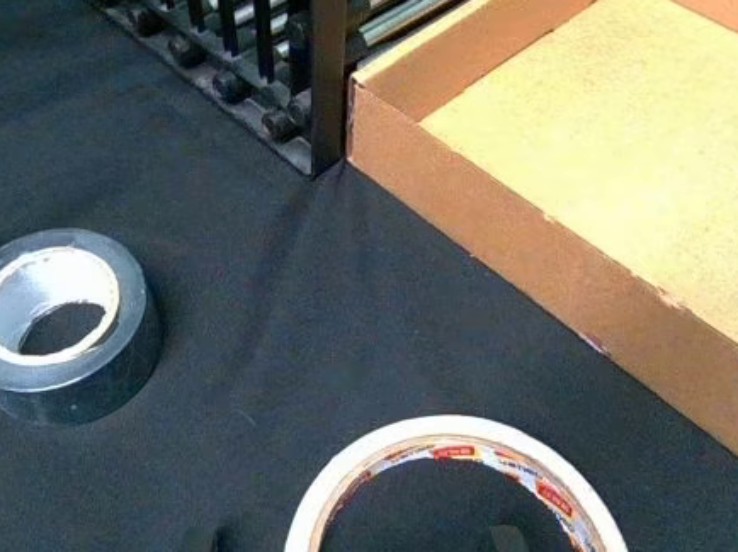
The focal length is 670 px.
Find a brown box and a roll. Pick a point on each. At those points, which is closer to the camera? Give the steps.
Brown box: at (633, 124), depth ≈ 27.6 cm
Roll: at (50, 269), depth ≈ 21.3 cm
Comparison: 21.3 < 27.6
Answer: roll
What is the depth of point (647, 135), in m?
0.27
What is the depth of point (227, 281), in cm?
23.4
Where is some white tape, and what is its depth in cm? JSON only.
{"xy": [497, 445], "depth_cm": 19.3}
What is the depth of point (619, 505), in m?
0.19
